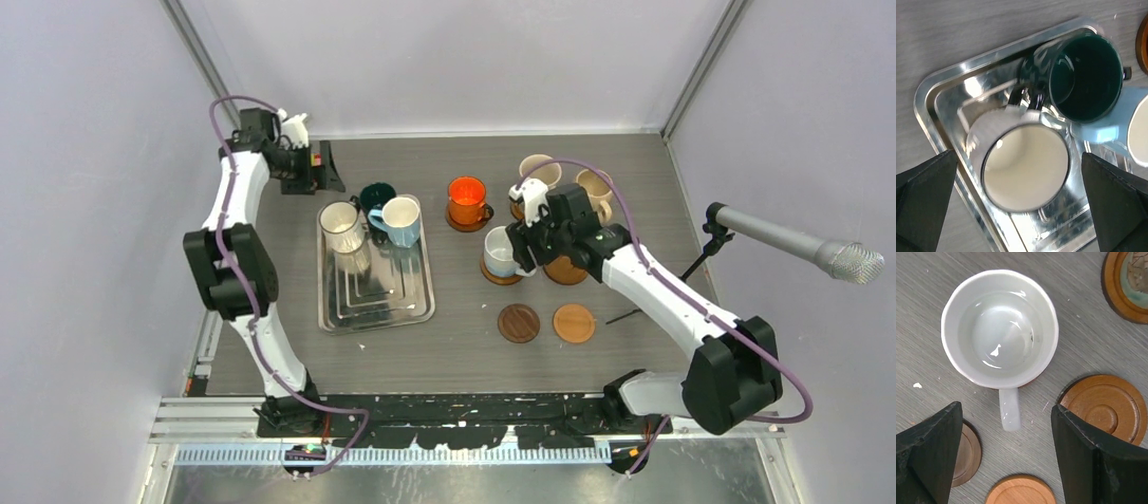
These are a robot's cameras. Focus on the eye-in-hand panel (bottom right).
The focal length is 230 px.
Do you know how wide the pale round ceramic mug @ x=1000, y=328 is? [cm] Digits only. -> 9
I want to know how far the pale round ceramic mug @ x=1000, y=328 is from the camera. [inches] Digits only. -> 10
